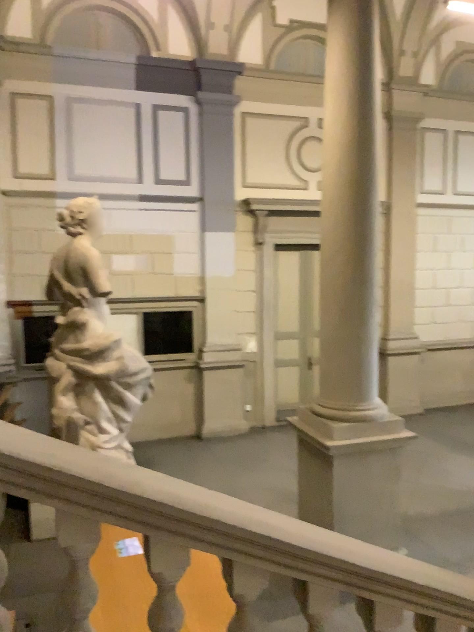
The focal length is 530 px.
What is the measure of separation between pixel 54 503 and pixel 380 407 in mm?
3823

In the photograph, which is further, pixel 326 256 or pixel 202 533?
pixel 326 256

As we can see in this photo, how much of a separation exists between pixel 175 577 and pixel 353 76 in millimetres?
4234

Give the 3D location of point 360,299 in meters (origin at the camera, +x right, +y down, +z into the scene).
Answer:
(1.09, -0.14, 4.71)

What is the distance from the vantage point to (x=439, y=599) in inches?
75.1

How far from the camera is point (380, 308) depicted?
191 inches

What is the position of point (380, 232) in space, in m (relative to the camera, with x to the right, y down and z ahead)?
(1.28, -0.74, 4.76)

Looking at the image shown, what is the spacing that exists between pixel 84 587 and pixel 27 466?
47 centimetres

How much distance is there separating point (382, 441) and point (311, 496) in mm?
860

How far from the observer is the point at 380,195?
4738mm

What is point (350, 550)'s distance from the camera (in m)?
1.89

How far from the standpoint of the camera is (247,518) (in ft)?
5.61

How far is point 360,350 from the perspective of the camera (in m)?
4.75

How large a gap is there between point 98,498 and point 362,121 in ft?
13.4

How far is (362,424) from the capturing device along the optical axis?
4699 mm

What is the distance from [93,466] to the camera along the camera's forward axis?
157 cm

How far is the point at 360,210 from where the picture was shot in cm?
466

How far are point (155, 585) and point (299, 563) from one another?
49 centimetres

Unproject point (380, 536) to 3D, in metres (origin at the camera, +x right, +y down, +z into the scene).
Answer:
(1.21, 1.88, 4.49)
